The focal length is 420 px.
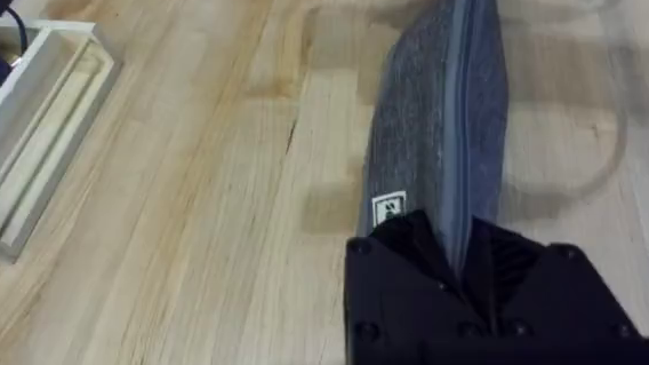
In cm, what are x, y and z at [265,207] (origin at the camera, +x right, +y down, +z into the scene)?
(-3.9, 1.7, 28.0)

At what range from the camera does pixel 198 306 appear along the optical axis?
252mm

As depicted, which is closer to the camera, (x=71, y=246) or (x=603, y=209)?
(x=603, y=209)

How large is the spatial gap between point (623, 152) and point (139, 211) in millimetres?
327

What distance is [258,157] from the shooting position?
0.986 feet

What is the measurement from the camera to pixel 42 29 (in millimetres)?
332

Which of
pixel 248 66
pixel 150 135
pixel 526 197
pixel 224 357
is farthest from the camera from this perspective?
pixel 248 66

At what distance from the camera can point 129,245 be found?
0.277m

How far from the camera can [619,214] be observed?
0.249 meters

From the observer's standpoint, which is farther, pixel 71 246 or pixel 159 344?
pixel 71 246

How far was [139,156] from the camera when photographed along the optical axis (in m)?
0.313

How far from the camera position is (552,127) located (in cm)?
28.5

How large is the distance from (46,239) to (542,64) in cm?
37.7

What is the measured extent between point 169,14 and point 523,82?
1.027 ft

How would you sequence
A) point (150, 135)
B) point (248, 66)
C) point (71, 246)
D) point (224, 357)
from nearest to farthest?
point (224, 357) → point (71, 246) → point (150, 135) → point (248, 66)

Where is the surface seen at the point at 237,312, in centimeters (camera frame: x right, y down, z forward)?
(-5.2, 7.7, 24.7)

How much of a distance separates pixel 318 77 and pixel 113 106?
16.6cm

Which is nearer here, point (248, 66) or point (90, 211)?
point (90, 211)

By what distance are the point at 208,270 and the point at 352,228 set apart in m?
0.094

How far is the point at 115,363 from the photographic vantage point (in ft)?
0.790

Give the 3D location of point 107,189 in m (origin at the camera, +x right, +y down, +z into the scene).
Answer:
(-0.154, 0.005, 0.301)

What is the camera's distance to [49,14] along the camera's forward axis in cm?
41.1

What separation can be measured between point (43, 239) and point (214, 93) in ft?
0.517
